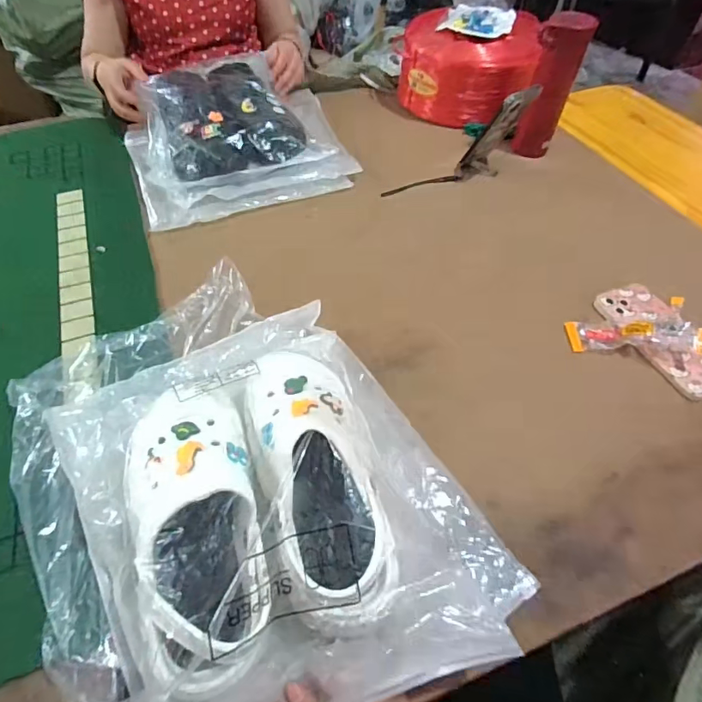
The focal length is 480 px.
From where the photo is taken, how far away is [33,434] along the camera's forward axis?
484 millimetres

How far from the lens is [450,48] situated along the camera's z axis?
82.9 cm

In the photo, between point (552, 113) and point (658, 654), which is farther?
point (552, 113)

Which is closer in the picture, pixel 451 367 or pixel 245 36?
pixel 451 367

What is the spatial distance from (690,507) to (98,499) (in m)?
0.55

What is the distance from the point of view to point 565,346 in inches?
23.72

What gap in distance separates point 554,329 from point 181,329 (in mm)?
461

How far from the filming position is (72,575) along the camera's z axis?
1.368ft

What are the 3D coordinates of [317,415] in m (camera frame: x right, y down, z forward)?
(-0.031, 0.054, 0.427)

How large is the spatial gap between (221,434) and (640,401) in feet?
1.51

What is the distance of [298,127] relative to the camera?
0.77 m

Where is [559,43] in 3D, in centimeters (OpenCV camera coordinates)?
(30.2, -45.2, 68.6)

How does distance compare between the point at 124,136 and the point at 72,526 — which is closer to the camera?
the point at 72,526

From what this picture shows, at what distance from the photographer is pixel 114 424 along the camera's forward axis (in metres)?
0.44

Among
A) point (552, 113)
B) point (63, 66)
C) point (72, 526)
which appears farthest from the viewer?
point (63, 66)

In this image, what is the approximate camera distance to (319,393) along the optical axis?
0.46m

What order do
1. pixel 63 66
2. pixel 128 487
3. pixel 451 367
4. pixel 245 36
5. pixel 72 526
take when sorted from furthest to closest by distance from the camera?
pixel 63 66 → pixel 245 36 → pixel 451 367 → pixel 72 526 → pixel 128 487

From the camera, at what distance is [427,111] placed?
2.992 feet

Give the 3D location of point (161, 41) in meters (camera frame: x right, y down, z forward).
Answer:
(-0.386, -0.628, 0.902)

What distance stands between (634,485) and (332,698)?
13.73 inches

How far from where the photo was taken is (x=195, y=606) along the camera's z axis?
1.134 ft

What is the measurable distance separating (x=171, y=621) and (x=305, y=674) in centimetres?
10.1

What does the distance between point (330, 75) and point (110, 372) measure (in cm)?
73.0
